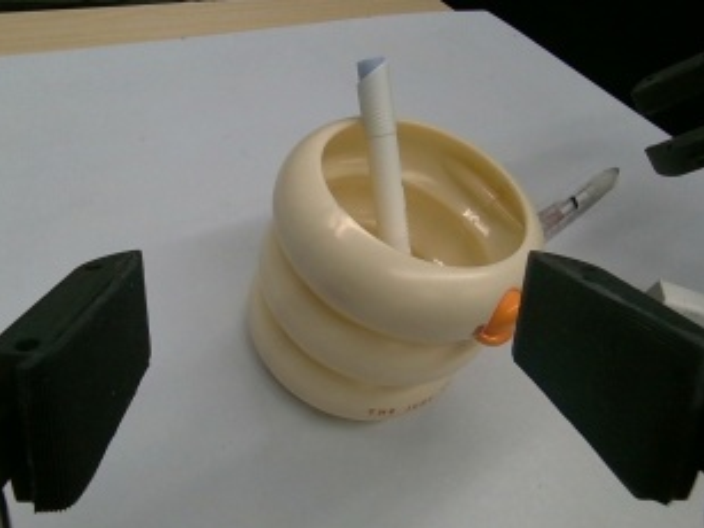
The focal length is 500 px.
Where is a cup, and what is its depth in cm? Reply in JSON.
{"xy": [372, 315], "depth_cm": 16.0}
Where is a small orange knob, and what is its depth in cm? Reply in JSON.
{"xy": [494, 334], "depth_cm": 16.4}
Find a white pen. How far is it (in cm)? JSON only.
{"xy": [558, 214], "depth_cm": 34.4}
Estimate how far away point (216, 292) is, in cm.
25.0
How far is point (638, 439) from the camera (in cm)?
7.7
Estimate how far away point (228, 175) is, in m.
0.31
